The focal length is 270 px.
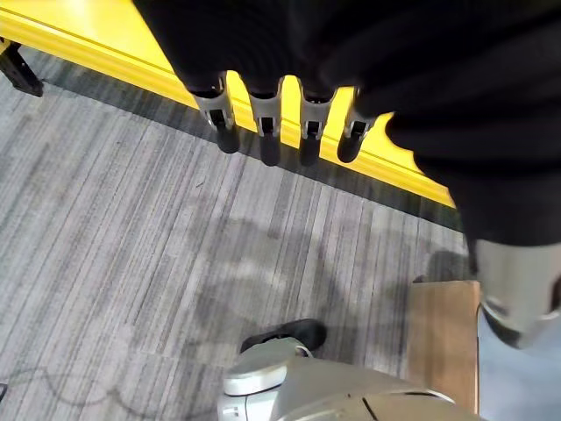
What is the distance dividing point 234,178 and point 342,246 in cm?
30.6

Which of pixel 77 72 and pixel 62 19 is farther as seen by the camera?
pixel 77 72

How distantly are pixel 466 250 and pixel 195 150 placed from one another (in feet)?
2.454

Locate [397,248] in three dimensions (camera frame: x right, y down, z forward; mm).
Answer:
(285, 55, 701)

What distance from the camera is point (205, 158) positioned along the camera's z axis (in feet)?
2.071

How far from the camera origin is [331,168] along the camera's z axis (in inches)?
27.56

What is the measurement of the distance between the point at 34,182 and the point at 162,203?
0.241m

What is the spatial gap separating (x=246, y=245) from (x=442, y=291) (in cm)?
45.1

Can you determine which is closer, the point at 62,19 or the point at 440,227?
the point at 62,19

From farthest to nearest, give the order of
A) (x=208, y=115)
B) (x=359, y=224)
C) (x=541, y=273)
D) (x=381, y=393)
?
(x=359, y=224)
(x=381, y=393)
(x=208, y=115)
(x=541, y=273)

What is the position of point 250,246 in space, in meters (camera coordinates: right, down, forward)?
(-0.081, 0.043, 0.617)

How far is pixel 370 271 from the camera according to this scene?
67.1 cm

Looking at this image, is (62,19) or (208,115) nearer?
(208,115)

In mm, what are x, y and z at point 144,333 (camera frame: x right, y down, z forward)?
(-277, 208, 536)

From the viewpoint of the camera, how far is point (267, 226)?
636mm

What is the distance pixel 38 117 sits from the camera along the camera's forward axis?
0.566 meters

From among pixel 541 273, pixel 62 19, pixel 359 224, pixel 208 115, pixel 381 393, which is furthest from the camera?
pixel 359 224

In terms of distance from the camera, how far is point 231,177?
2.091ft

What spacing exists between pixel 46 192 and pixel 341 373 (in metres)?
0.647

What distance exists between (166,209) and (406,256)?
589mm

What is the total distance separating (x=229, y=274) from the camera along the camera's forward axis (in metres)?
0.595

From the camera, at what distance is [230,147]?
0.158m

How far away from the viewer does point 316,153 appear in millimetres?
168
